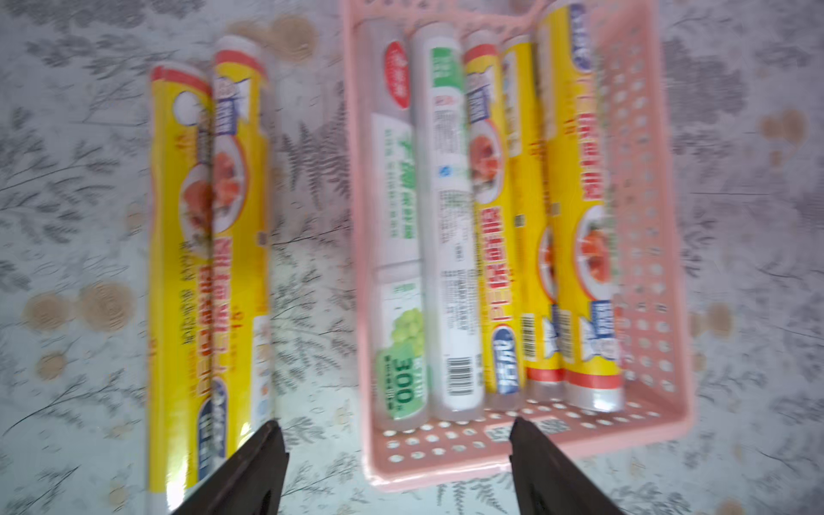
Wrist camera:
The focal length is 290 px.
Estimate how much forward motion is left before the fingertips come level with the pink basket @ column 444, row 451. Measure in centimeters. 5.9
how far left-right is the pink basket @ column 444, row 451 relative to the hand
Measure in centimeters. 2.8 right
